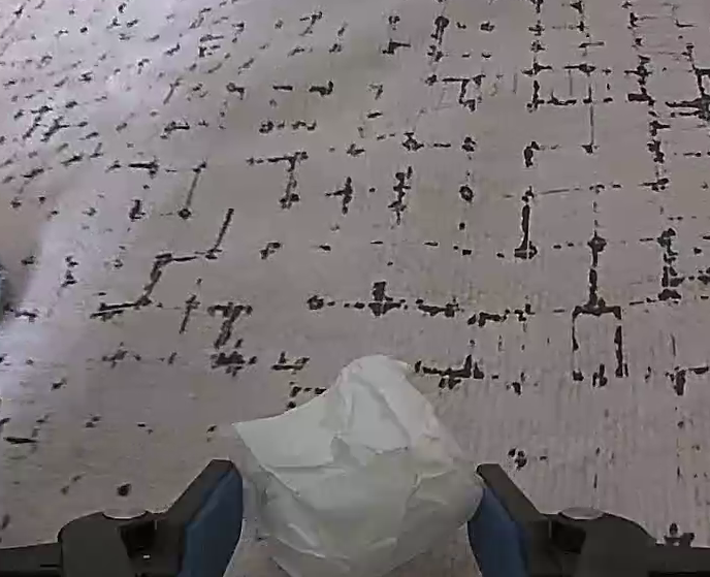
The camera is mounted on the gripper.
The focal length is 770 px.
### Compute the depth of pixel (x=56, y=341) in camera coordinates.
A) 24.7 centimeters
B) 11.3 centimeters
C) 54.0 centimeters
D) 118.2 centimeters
A) 24.7 centimeters

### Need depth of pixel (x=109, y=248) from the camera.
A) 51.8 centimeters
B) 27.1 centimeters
B) 27.1 centimeters

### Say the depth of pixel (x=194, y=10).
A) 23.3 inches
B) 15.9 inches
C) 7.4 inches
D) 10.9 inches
B) 15.9 inches

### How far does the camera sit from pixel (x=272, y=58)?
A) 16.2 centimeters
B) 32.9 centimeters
B) 32.9 centimeters

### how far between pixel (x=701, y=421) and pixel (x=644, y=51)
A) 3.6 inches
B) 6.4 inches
B) 6.4 inches

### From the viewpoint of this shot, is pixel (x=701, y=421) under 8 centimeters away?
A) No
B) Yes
A) No

